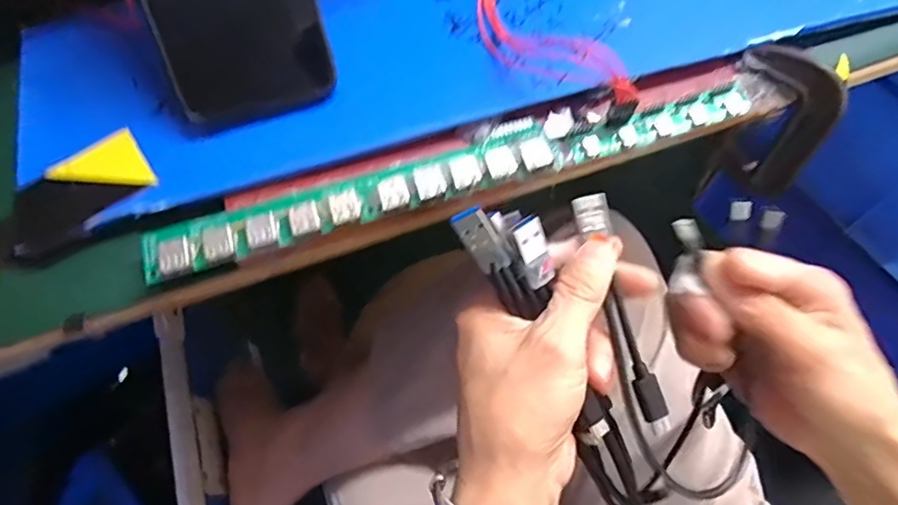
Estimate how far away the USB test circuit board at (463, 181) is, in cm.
27.1
